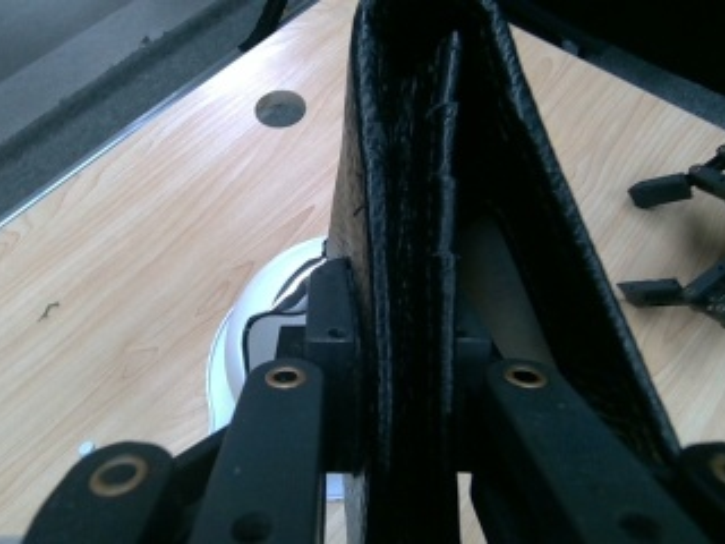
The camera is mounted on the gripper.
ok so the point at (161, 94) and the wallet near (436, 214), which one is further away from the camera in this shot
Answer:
The point at (161, 94)
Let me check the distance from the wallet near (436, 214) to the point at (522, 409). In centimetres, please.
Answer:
Roughly 3.1 cm
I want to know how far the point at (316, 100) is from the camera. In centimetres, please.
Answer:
Roughly 47.3 cm
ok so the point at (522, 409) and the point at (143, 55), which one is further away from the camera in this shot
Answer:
The point at (143, 55)
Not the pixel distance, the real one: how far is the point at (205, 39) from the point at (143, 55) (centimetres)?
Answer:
Roughly 17.9 cm
